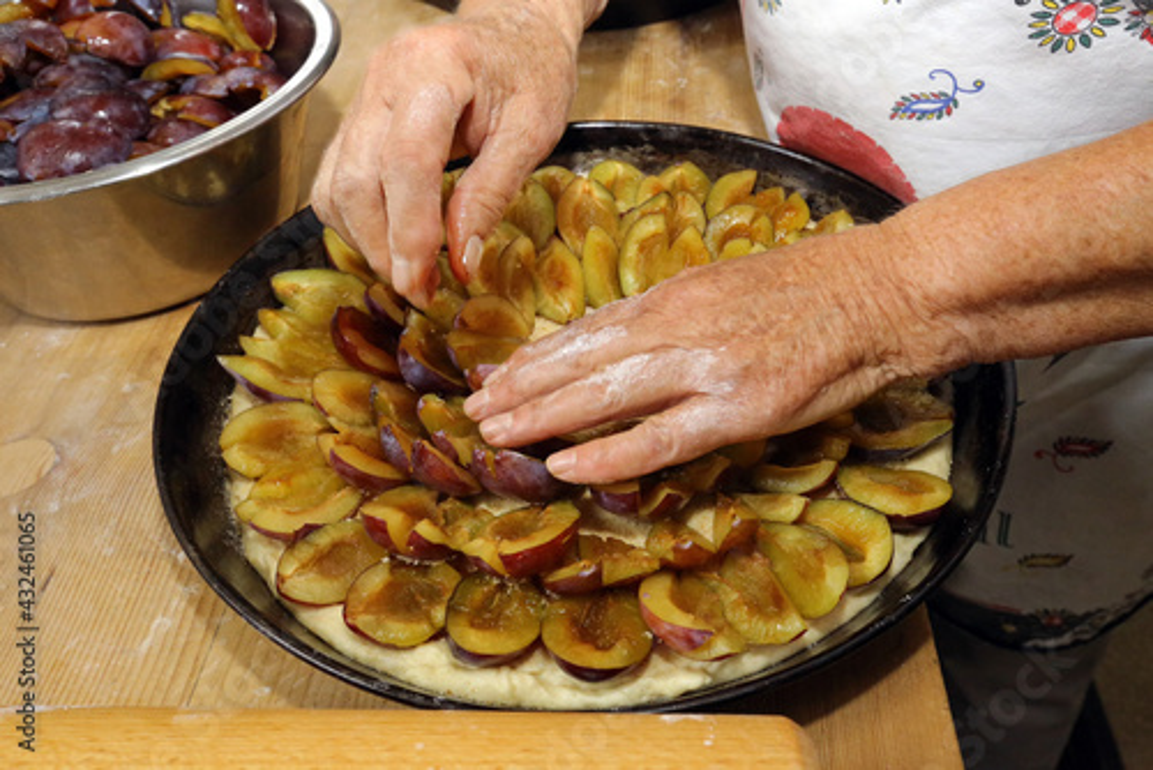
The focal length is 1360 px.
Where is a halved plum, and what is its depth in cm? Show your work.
Location: (298, 506)
Endpoints: (236, 515), (360, 494)
Size in the image = sqrt((360 - 236)**2 + (515 - 494)**2) = 126 px
True size ~ 5.1 cm
Depth = focal length * true size / size in the image = 1360 * 5.1 / 126 = 55.0 cm
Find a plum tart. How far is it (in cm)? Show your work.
Location: (524, 533)
Endpoints: (227, 436), (946, 499)
Size in the image = sqrt((946 - 227)**2 + (499 - 436)**2) = 722 px
True size ~ 29.0 cm
Depth = focal length * true size / size in the image = 1360 * 29.0 / 722 = 54.6 cm
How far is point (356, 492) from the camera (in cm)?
56.1
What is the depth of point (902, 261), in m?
0.497
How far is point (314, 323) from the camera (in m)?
0.631
